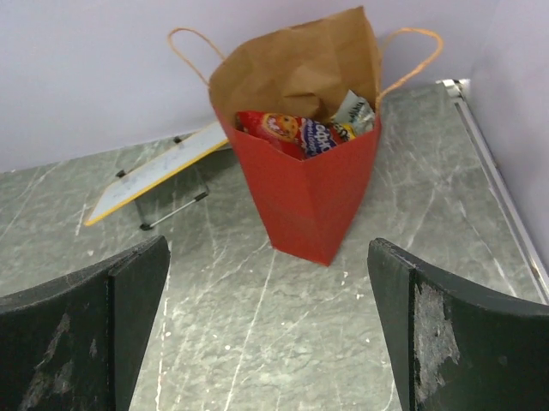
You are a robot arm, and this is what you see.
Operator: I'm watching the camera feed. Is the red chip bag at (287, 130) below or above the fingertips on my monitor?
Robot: above
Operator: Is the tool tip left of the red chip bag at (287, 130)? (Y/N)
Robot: Y
